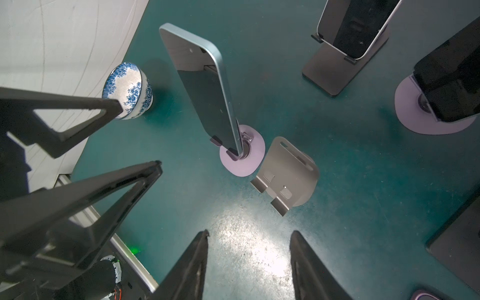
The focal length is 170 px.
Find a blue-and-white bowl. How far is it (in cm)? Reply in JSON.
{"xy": [126, 88], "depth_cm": 39.9}
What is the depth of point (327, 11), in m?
0.207
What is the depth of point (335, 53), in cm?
26.8
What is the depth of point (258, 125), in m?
0.300
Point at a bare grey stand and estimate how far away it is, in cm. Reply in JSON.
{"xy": [288, 174], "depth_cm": 18.8}
